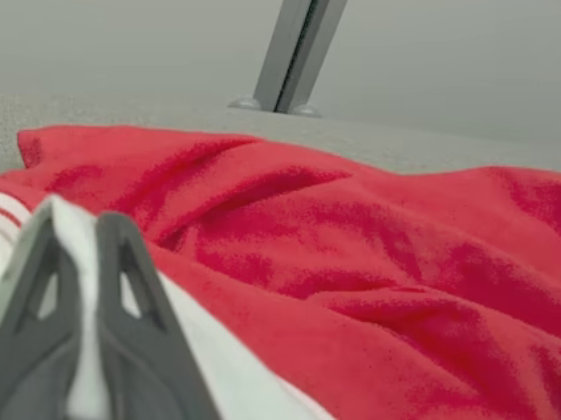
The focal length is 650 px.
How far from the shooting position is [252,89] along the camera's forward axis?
0.744m

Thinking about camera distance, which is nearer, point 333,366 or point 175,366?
point 175,366

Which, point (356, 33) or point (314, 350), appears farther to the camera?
point (356, 33)

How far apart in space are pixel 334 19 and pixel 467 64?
17.0 centimetres

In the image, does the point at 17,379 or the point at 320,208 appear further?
the point at 320,208

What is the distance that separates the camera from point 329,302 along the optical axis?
221mm

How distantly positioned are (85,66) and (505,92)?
48.6 centimetres

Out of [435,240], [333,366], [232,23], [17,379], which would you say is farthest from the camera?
[232,23]

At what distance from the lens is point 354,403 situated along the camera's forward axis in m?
0.196

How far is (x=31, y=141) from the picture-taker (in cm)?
25.5

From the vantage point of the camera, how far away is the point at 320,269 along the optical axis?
231 mm

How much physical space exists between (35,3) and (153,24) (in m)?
0.125

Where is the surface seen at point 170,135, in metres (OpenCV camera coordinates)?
(-0.043, -0.030, 0.259)

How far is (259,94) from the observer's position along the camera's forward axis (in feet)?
2.460

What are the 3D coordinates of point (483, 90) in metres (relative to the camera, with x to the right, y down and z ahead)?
(0.225, -0.139, 0.826)

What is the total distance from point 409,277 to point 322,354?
54 millimetres

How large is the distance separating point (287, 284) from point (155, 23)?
20.02 inches

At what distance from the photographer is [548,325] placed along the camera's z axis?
0.242 meters

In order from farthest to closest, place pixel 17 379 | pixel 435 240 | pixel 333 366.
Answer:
pixel 435 240 → pixel 333 366 → pixel 17 379

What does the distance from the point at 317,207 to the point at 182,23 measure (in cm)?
48.4

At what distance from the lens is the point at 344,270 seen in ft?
0.761

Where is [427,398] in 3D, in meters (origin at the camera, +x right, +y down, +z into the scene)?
(0.040, 0.054, 0.205)

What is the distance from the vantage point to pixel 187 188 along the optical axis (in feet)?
0.796
